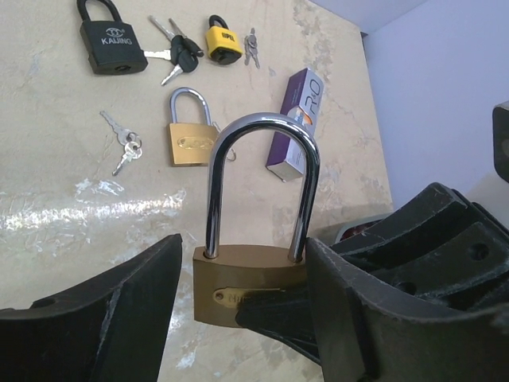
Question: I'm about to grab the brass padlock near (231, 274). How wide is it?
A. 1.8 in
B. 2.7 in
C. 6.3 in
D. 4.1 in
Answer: A

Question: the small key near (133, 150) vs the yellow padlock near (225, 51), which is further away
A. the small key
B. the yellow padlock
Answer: B

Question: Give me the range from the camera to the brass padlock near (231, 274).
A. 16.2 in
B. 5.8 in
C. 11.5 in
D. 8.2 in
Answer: B

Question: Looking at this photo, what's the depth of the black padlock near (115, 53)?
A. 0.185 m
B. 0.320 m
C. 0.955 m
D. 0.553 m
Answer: B

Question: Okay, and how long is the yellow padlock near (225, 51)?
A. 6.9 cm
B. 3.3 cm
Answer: A

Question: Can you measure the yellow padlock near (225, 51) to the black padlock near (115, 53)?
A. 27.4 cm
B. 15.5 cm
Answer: B

